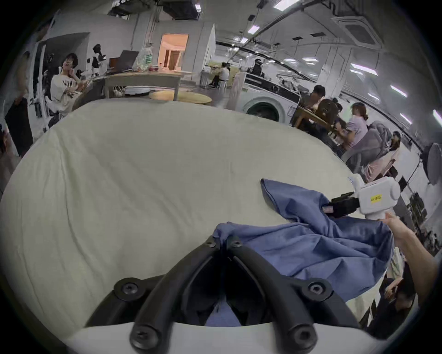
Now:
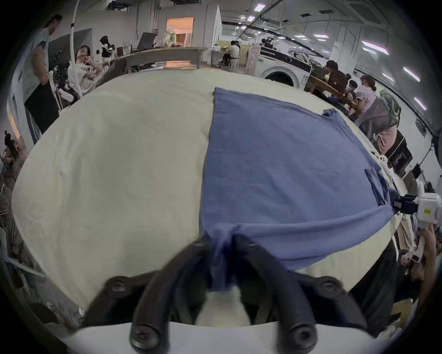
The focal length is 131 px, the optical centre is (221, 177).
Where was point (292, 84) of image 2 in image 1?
[277, 117]
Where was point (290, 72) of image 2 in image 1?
[276, 102]
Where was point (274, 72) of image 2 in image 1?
[258, 103]
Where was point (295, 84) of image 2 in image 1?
[280, 116]
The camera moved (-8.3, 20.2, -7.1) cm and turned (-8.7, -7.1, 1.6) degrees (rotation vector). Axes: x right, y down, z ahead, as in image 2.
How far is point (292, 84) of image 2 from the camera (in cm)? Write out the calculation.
Match in image 1: (277, 117)
Lens distortion: too large to triangulate
Depth ≈ 102.1 cm
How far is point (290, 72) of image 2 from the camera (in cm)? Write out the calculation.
Match in image 1: (276, 102)
Lens distortion: too large to triangulate
Depth ≈ 90.1 cm
